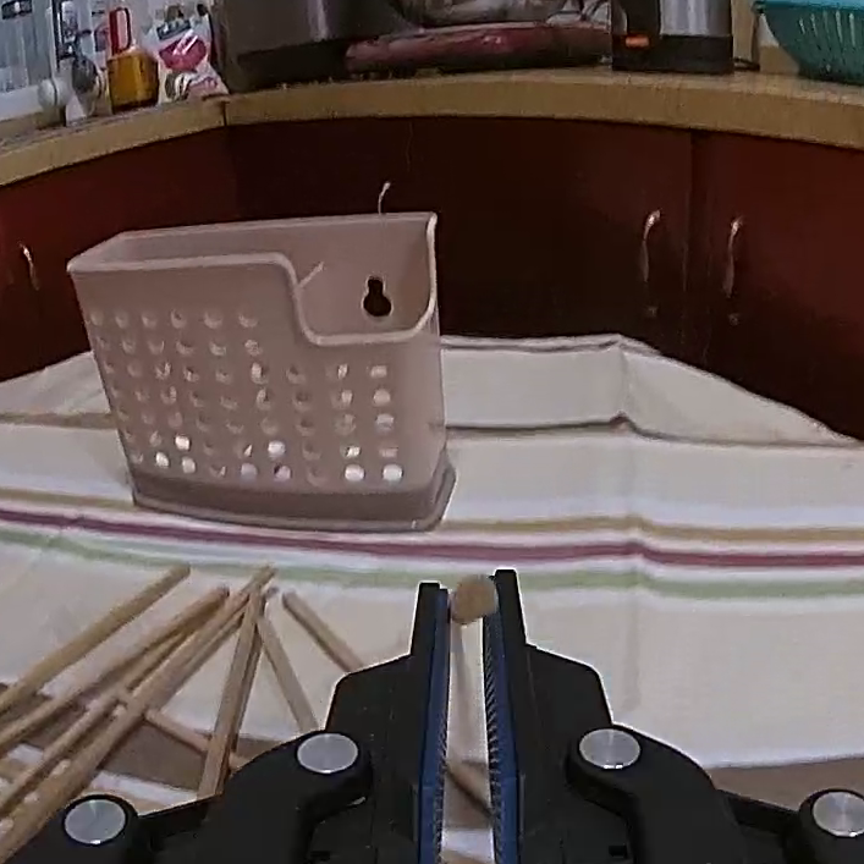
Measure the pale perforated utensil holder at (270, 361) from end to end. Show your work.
Real size ≈ 15.7 cm
Endpoints: (250, 223), (272, 521)
Size in pixels = √((272 − 250)² + (521 − 223)²) = 299 px
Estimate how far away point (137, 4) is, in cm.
117.7
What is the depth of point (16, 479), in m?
0.438
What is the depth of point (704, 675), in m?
0.274
